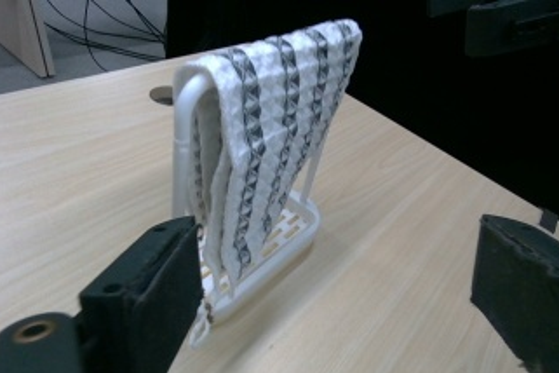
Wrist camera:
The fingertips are 19.2 centimetres off the table.
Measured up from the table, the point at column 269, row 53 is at 19.6 centimetres.
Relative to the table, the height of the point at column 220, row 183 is 14.3 centimetres.
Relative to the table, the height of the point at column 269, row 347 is 0.0 centimetres.
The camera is 27.1 centimetres above the table.
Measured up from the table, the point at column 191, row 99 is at 18.4 centimetres.
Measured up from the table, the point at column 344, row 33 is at 19.5 centimetres.
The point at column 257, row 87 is 18.6 centimetres above the table.
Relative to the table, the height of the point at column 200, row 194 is 12.6 centimetres.
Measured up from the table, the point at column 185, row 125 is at 17.3 centimetres.
